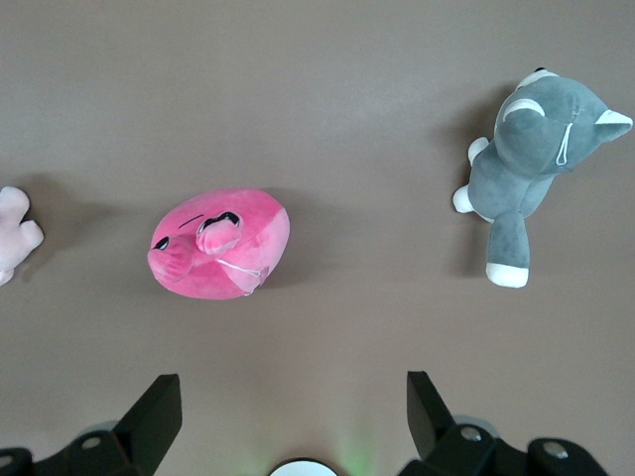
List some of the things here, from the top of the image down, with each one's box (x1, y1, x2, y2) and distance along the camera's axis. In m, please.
- gray plush toy: [453, 68, 633, 288], 0.408 m
- white plush toy: [0, 186, 44, 286], 0.551 m
- pink plush toy: [148, 188, 290, 299], 0.395 m

